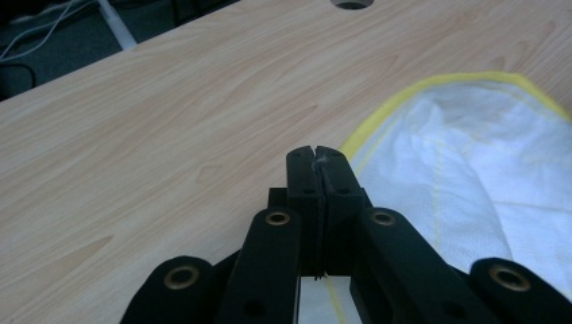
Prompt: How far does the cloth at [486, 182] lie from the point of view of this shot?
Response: approx. 7.6 inches

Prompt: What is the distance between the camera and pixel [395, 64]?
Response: approx. 10.3 inches

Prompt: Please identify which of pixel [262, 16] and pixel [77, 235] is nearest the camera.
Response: pixel [77, 235]

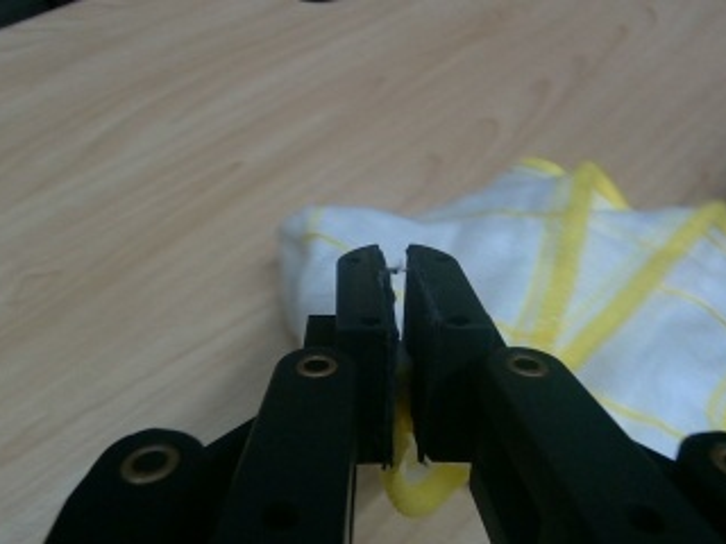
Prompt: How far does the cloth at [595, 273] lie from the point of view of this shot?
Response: approx. 6.5 inches

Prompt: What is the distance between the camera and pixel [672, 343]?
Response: approx. 6.5 inches

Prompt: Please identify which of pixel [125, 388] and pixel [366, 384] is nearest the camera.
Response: pixel [366, 384]

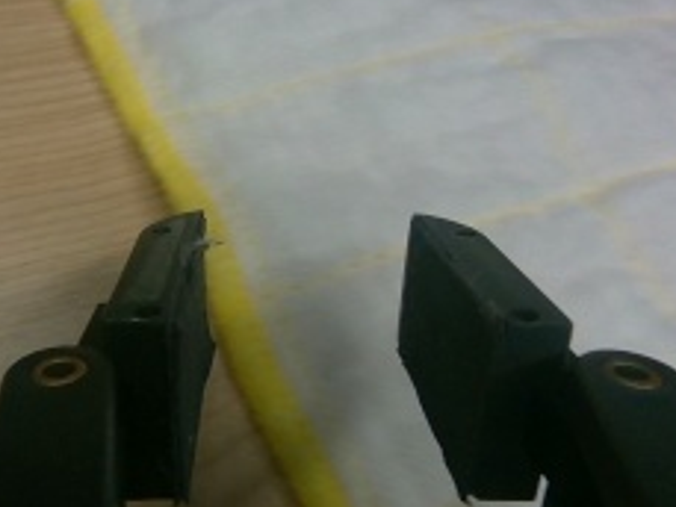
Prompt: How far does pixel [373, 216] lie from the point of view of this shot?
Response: approx. 5.4 inches

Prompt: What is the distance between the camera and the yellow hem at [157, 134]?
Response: approx. 5.2 inches

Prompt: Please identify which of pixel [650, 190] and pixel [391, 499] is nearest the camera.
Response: pixel [391, 499]

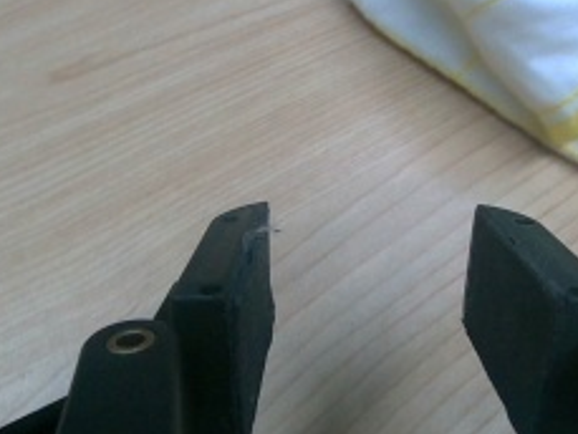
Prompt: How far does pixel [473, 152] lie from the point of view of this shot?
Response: approx. 6.6 inches

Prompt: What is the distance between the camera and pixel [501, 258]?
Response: approx. 3.5 inches

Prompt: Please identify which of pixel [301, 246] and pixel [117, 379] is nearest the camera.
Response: pixel [117, 379]

